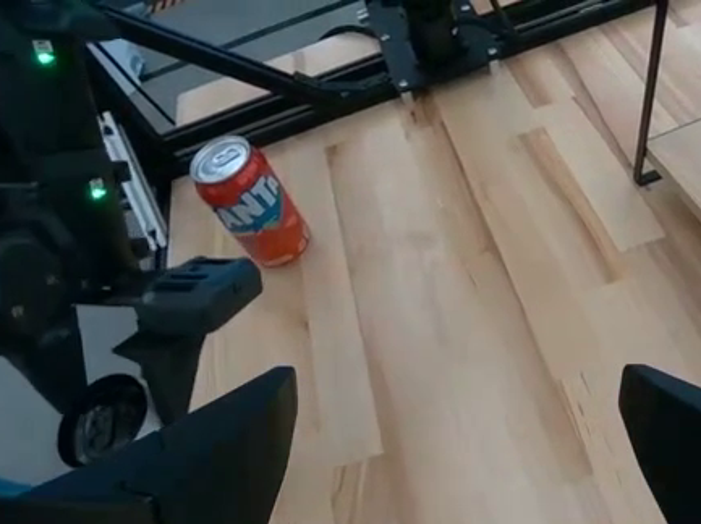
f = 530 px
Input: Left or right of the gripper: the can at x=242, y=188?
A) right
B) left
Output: B
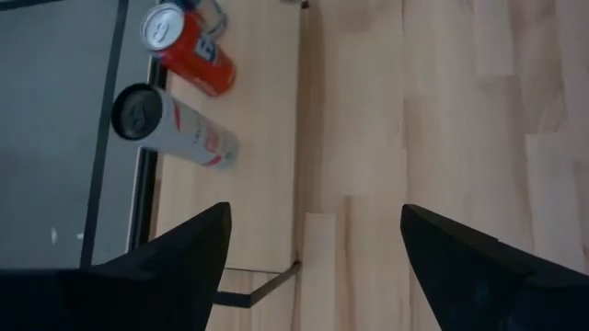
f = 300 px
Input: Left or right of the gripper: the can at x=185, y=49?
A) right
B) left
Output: B
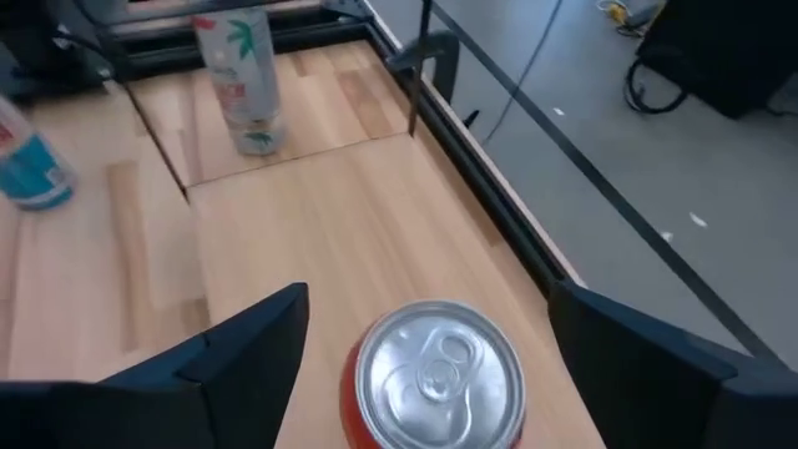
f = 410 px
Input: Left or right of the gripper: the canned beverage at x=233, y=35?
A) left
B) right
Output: A
